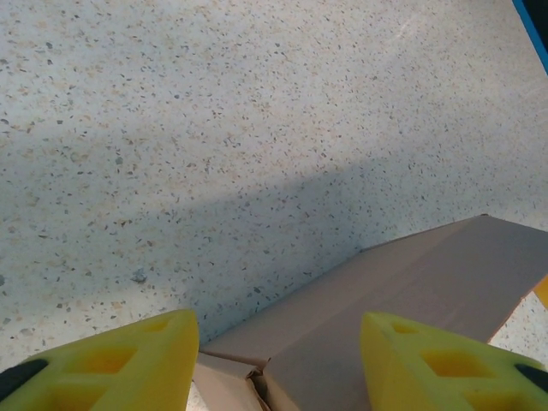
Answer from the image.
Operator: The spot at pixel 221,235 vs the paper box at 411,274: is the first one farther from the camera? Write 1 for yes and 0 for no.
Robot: 1
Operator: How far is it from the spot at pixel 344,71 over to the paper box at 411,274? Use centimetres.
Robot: It comes to 23.2 centimetres.
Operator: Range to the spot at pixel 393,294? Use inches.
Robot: 5.4 inches from the camera.
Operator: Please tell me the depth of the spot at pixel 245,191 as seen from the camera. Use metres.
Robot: Close to 0.234 metres.
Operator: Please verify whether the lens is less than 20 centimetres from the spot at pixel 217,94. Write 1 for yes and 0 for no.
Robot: 0
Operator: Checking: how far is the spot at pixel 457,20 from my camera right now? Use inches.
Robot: The camera is 17.6 inches from the spot at pixel 457,20.
